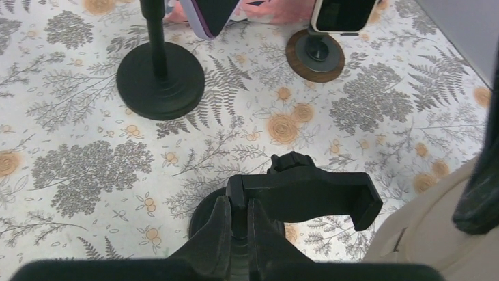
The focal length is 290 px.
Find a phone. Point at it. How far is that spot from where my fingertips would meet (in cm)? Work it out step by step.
Where the fingertips would meet: at (242, 204), depth ≈ 14.9 cm
Phone: at (340, 16), depth ≈ 36.9 cm
Ahead = object depth − fingertip depth = 36.9 − 14.9 = 22.0 cm
Right of the fingertips ≈ 12.1 cm
Down from the fingertips ≈ -20.9 cm
Distance = √(ahead² + right² + down²) = √(22.0² + 12.1² + (-20.9)²) = 32.7 cm
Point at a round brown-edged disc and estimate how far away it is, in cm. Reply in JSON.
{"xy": [321, 78], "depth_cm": 43.5}
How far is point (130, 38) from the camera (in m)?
0.404
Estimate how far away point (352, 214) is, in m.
0.167
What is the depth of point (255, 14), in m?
0.422
